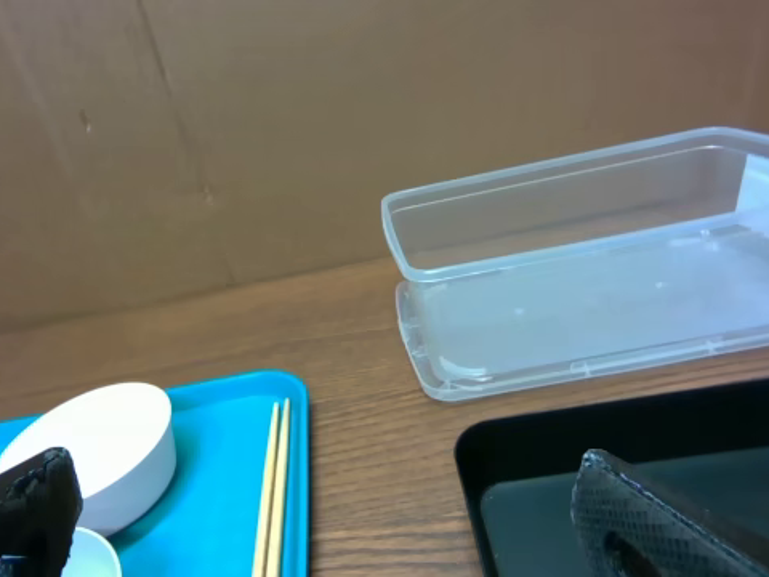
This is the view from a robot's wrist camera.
jaw tips to the black tray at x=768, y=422 forward along the approach axis: 15.6 cm
gripper lateral delta to the black tray: right 24.3 cm
